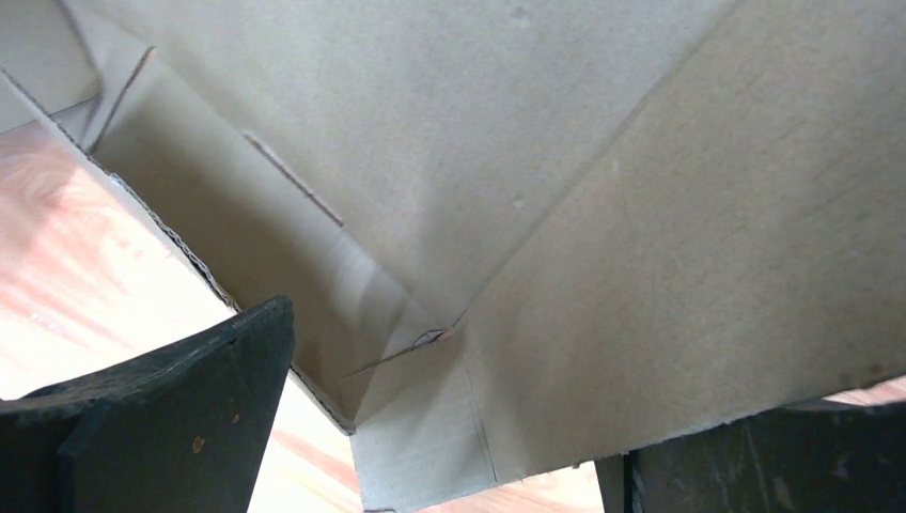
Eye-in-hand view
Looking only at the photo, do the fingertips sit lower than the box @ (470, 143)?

Yes.

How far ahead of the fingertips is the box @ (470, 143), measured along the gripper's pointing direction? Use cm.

The box @ (470, 143) is 6.8 cm ahead.

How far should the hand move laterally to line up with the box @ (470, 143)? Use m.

Looks like 0.014 m to the right.

